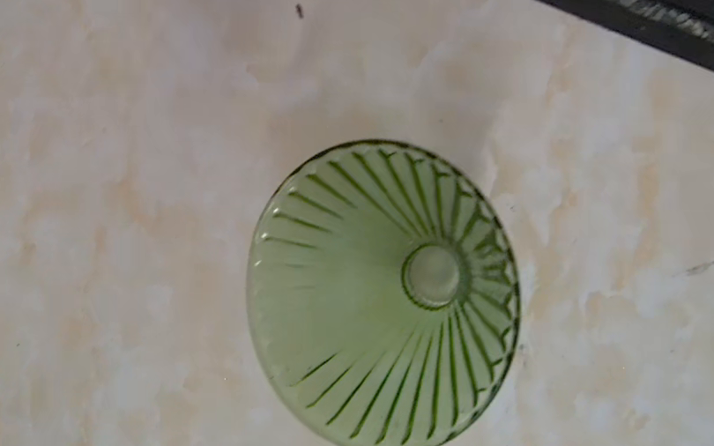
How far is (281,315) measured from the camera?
8.57 inches

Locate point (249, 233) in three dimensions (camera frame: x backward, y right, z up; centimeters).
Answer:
(-30.4, -5.4, -0.5)

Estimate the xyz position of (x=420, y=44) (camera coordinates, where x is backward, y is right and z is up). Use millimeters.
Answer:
(-267, 29, 75)

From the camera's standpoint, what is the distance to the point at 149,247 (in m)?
0.33

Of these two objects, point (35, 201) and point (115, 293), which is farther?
point (35, 201)

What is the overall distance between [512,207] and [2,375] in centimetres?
32.6

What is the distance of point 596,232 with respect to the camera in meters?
0.24

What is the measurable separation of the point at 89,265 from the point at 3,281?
0.07 meters

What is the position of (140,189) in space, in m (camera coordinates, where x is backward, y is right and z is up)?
(-0.332, -0.119, 0.017)

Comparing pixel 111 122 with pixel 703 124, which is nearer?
pixel 703 124

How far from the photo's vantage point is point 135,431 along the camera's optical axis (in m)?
0.33

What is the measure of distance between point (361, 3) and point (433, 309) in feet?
0.45

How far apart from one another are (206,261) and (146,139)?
7.2 centimetres

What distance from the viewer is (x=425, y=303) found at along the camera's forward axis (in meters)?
0.26

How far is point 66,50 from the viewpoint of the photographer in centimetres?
35.2

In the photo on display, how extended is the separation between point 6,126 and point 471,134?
0.947ft

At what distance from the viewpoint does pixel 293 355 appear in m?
0.21

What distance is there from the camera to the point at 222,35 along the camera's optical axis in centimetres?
30.9

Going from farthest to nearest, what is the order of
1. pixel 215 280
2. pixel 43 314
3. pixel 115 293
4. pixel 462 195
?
1. pixel 43 314
2. pixel 115 293
3. pixel 215 280
4. pixel 462 195

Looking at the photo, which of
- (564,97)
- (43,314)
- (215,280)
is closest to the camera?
(564,97)

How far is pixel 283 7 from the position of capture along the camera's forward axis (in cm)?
29.4

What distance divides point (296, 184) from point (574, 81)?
0.12 meters

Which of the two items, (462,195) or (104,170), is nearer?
(462,195)
